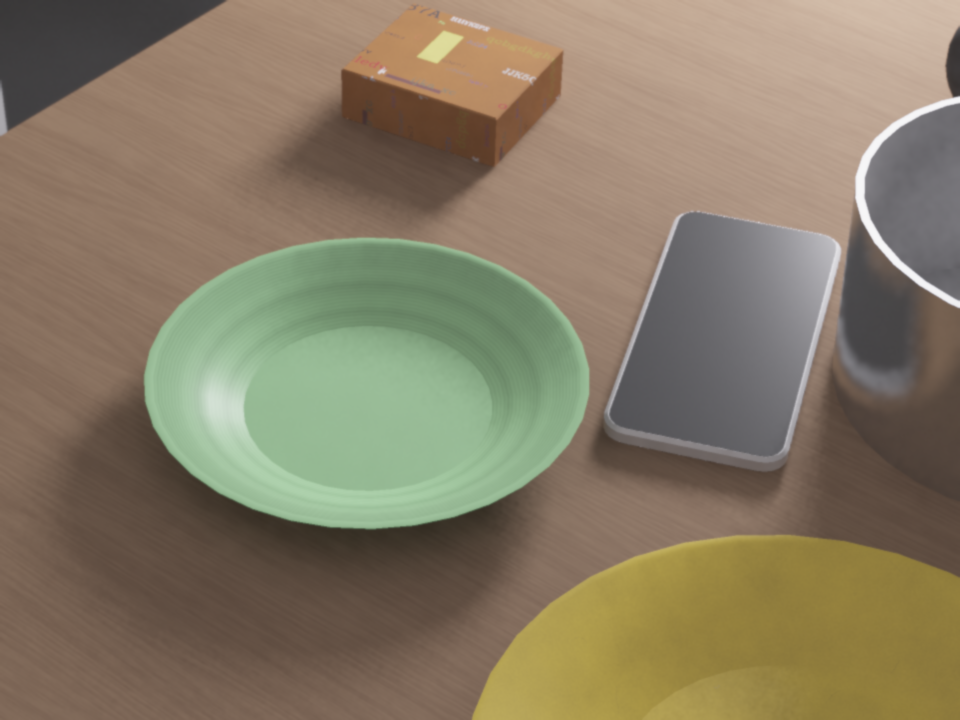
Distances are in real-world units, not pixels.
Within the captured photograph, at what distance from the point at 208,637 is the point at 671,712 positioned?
0.175 metres

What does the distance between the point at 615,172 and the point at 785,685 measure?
331 millimetres

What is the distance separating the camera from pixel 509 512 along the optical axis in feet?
2.928

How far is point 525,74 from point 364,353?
0.198 m

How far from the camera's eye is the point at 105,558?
86.7 centimetres

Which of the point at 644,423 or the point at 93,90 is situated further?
the point at 93,90

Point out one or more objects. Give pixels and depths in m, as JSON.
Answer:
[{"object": "phone", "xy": [725, 342], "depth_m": 0.964}]

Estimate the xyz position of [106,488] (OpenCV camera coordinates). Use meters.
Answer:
(-0.150, 0.052, 0.897)

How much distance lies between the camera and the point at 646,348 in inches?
37.79

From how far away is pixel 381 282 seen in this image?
98.2 cm

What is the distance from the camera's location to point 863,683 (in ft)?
2.700

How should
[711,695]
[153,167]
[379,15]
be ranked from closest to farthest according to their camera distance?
[711,695] < [153,167] < [379,15]

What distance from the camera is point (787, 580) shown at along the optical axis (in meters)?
0.846

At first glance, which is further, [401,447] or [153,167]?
[153,167]

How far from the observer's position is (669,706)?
0.812 metres

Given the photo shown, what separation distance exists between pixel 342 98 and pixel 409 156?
0.155ft

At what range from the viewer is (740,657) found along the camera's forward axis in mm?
829

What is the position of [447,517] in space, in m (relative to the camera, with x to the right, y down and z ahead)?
(-0.012, 0.060, 0.858)
